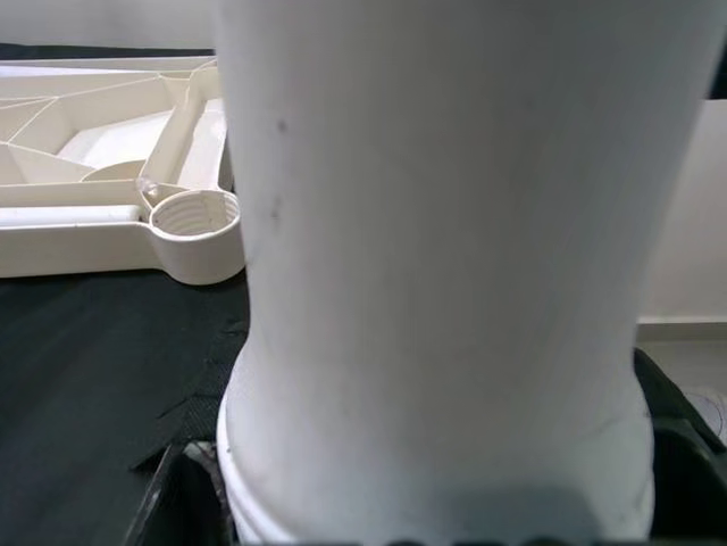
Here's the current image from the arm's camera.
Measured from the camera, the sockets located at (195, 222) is 11.4 inches away.
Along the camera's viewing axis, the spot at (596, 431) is 2.4 inches out.
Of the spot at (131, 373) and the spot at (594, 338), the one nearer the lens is the spot at (594, 338).
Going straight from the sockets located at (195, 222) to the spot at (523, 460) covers 10.7 inches.
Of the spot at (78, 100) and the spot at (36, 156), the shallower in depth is the spot at (36, 156).
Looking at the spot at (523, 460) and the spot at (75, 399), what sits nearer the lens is the spot at (523, 460).
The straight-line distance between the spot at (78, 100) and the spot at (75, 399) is 13.4 inches.
